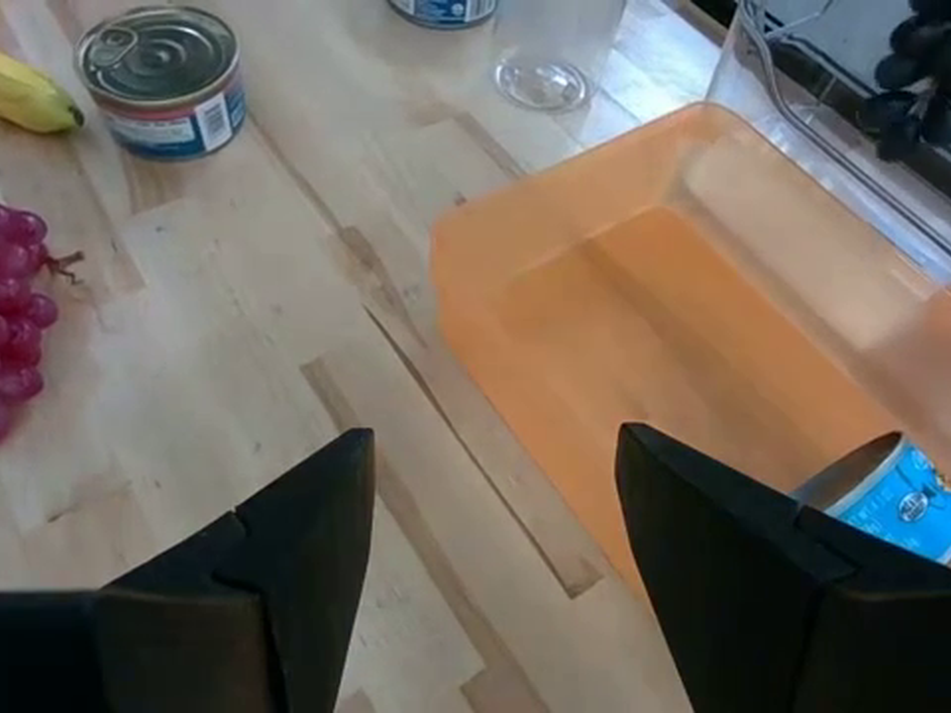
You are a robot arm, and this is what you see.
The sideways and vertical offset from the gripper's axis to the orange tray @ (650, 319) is 96 mm to the right and 49 mm down.
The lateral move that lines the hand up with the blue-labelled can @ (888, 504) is 133 mm to the right.
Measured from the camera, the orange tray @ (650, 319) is 342 mm away.
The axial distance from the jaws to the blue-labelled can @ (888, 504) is 82 mm.
